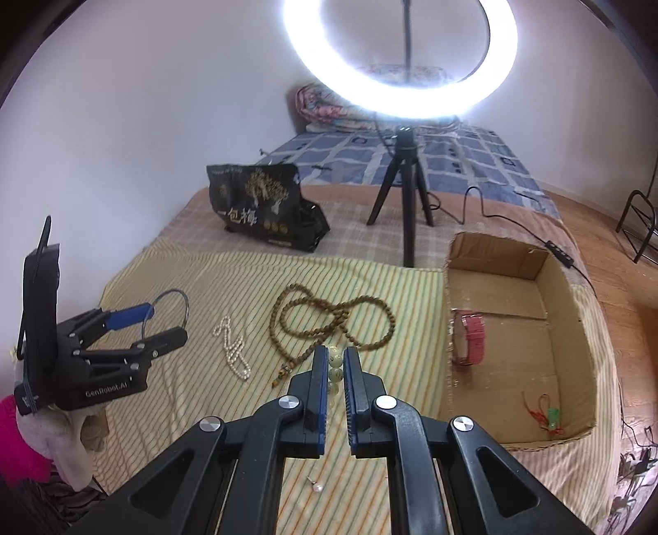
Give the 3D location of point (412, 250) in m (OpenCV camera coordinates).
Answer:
(0.119, -0.051, 0.354)

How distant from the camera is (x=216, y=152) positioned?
2.178ft

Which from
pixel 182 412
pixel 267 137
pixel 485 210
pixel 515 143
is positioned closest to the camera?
pixel 182 412

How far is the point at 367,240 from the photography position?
415 millimetres

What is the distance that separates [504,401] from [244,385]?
28.9 cm

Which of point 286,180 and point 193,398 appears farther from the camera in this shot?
point 286,180

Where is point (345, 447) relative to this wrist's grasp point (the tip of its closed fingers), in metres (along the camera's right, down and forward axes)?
(0.012, 0.118, 0.079)

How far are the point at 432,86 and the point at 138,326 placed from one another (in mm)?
555

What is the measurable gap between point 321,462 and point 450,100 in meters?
0.41

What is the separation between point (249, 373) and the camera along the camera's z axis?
27.2 centimetres

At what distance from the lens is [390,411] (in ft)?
0.24

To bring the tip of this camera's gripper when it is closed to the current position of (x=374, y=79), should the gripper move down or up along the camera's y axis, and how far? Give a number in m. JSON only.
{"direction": "up", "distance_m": 0.273}

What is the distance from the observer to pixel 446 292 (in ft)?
0.79

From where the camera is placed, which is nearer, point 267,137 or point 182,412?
point 182,412

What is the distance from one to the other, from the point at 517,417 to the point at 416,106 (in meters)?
0.36

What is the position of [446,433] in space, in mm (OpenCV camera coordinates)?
(37, 47, 65)

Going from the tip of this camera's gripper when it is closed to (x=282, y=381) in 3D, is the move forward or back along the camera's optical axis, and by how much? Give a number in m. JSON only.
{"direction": "forward", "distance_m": 0.134}

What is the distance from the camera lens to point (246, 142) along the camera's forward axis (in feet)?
2.56

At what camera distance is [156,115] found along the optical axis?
16.33 inches

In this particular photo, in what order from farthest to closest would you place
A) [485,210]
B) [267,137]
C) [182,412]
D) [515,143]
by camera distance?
[515,143] → [267,137] → [485,210] → [182,412]

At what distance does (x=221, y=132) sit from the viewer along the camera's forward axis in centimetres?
65.5

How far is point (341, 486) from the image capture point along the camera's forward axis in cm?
18.1

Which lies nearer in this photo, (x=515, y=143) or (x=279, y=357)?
(x=279, y=357)

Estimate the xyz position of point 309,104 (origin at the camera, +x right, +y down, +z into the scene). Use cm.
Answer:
(-9.5, -80.3, 91.0)

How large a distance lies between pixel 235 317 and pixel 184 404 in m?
0.14

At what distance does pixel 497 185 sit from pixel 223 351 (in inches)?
29.18

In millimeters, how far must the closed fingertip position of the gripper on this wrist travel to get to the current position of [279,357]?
173
